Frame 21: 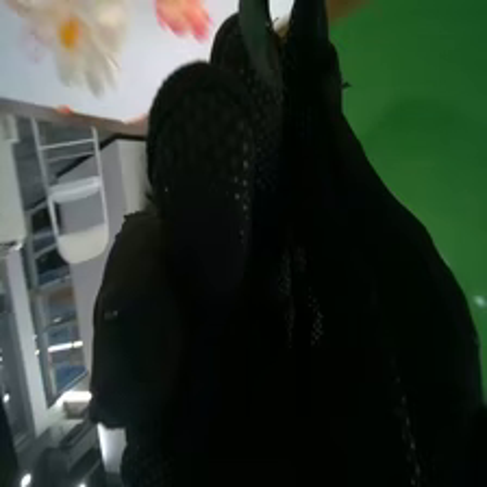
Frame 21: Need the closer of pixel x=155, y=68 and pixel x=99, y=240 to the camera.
Pixel x=155, y=68.

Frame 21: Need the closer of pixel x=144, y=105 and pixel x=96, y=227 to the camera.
Pixel x=144, y=105.

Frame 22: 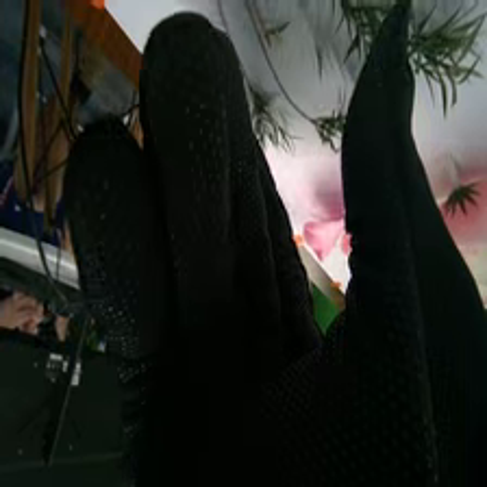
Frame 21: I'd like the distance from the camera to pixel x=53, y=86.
~231 millimeters.

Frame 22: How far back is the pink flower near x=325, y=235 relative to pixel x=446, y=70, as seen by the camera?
~80 millimeters.

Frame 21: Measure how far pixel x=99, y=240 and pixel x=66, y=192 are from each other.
~372 millimeters.

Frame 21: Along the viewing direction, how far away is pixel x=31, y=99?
~235 millimeters.

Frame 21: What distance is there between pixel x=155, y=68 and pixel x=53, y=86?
~94 millimeters.

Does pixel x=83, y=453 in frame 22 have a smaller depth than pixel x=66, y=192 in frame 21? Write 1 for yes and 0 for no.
1

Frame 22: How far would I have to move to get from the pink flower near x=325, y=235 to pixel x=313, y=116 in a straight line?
~67 millimeters.

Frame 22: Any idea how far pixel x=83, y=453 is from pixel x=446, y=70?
~828 millimeters.

